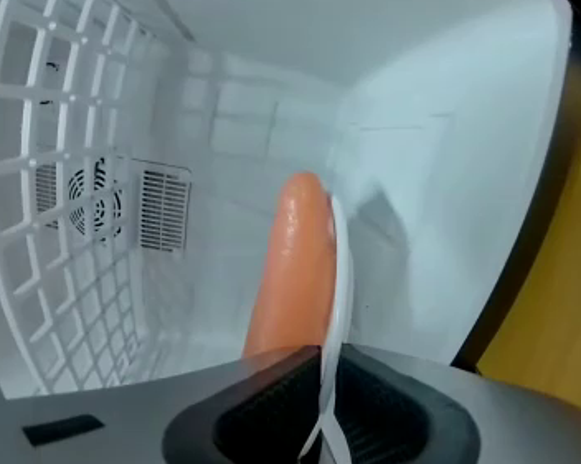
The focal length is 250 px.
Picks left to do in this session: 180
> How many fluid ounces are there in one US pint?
16 fluid ounces
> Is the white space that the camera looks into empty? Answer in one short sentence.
No, there is something inside it.
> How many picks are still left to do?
180 picks
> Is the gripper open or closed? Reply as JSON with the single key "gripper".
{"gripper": "closed"}
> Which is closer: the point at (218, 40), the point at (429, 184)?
The point at (429, 184)
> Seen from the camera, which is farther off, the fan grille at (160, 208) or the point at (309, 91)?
The fan grille at (160, 208)
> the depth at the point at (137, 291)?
About 29.2cm
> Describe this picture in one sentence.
A gripper with black fingertips reaches into a white, box-like space with a lattice side and slotted vents, where there is a smooth, long orange object with a white strip beside it.
